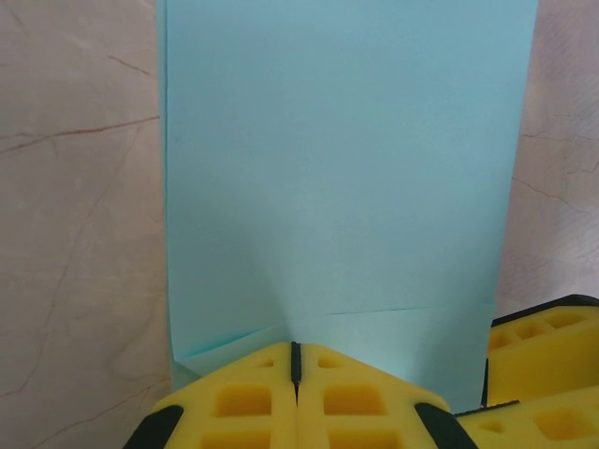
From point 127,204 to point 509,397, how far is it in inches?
5.01

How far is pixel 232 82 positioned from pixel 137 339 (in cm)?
5.5

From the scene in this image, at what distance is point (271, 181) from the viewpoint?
83 mm

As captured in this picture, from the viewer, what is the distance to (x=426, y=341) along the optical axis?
129 mm

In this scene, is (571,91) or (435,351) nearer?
(435,351)

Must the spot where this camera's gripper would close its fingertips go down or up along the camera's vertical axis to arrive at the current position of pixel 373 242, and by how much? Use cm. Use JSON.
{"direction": "up", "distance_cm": 3.0}

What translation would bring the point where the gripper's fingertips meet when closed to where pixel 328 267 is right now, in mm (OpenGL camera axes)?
(8, 24, -4)

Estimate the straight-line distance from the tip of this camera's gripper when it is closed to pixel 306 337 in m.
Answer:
0.008

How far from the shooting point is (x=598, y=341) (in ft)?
0.368

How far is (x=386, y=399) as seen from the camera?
6.4 centimetres

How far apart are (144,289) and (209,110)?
37 millimetres

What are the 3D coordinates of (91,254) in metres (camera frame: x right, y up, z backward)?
(-0.036, -0.005, -0.065)

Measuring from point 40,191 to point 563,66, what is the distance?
188 millimetres

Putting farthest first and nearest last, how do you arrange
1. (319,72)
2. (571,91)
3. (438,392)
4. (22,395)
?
(571,91), (438,392), (319,72), (22,395)

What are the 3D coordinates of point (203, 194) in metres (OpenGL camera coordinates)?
(-0.018, 0.006, -0.075)

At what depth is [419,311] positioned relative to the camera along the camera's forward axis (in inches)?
4.87

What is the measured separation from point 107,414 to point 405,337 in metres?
0.089

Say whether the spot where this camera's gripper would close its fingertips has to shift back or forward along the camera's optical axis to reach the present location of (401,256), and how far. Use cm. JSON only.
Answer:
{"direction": "forward", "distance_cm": 2.1}

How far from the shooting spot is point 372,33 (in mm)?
93

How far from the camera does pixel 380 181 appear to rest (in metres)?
0.102

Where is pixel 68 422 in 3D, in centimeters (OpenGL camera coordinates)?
(-4.2, -3.7, -6.8)

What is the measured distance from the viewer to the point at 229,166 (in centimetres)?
7.7

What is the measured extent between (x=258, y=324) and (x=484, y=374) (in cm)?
8.3

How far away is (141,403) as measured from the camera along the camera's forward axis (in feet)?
0.248

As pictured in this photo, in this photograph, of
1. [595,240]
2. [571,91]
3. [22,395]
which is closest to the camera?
[22,395]

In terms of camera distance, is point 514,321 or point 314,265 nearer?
point 314,265

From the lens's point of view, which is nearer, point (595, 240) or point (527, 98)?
point (527, 98)
